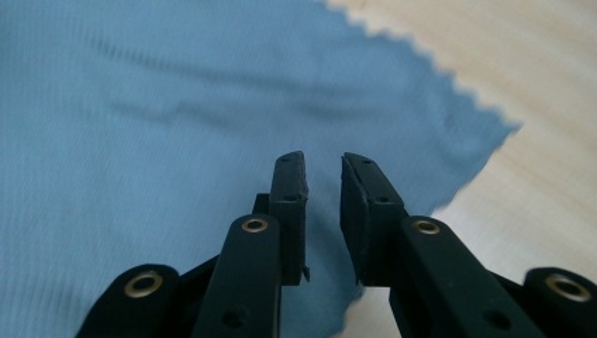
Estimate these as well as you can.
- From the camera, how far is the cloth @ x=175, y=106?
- 5.4 in
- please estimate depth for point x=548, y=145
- 5.5 in
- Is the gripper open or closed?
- Slightly open
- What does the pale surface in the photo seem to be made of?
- It seems to be made of light-coloured wood or something with a wood-like finish.
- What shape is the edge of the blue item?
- Its edge is zigzag, with small pointed teeth.
